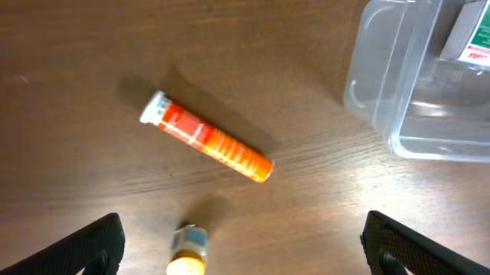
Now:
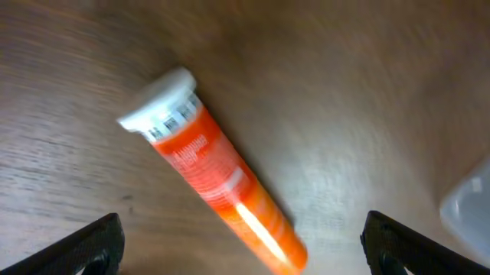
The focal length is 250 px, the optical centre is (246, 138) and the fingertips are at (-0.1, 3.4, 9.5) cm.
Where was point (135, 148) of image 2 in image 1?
[154, 135]
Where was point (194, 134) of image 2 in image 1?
[170, 113]
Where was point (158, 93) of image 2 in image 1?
[149, 101]
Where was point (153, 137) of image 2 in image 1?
[155, 122]
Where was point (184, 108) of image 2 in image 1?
[161, 104]
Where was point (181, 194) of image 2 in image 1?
[191, 156]
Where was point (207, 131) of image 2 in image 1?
[176, 110]
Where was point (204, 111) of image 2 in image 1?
[171, 102]
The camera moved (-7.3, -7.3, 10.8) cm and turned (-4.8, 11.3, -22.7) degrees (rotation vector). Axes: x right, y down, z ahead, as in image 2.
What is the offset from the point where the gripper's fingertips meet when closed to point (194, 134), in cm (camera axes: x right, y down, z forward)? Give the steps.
Same point in image 1: (170, 113)
Lens distortion: small
With the camera's turn undone = (170, 113) rotated by (4.8, -11.3, 22.7) degrees = (133, 49)
Disparity in y = 49 - 134 = -85 px
Pixels from centre = 49 - 138 = -89 px
Depth = (focal length · move down - pixels from centre · move ahead) / disparity = (250 · (-7.3) - (-89) · 10.8) / (-85) = (-1825 - (-961.2)) / (-85) = -863.8 / (-85) = 10.2 cm
Right of the camera = (x - centre x) · depth / focal length = (194 - 246) · 10.2 / 250 = -2.1 cm
Down from the camera = (y - centre y) · depth / focal length = (134 - 138) · 10.2 / 250 = -0.2 cm
From the fingertips = (right, down, depth) - fingertips = (-2.1, -0.2, 10.2) - (-0.1, 3.4, 9.5) = (-2.0, -3.6, 0.7) cm
Between the fingers? no
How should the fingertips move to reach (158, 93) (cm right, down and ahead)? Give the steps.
Same point in image 1: (149, 101)
Lens distortion: small
With the camera's turn undone = (149, 101) rotated by (4.8, -11.3, 22.7) degrees = (115, 25)
Disparity in y = 25 - 93 = -68 px
Pixels from centre = 25 - 138 = -113 px
Depth = (focal length · move down - pixels from centre · move ahead) / disparity = (250 · (-7.3) - (-113) · 10.8) / (-68) = (-1825 - (-1220.4)) / (-68) = -604.6 / (-68) = 8.9 cm
Right of the camera = (x - centre x) · depth / focal length = (158 - 246) · 8.9 / 250 = -3.1 cm
Down from the camera = (y - centre y) · depth / focal length = (93 - 138) · 8.9 / 250 = -1.6 cm
From the fingertips = (right, down, depth) - fingertips = (-3.1, -1.6, 8.9) - (-0.1, 3.4, 9.5) = (-3.0, -5.0, -0.6) cm
Between the fingers? no
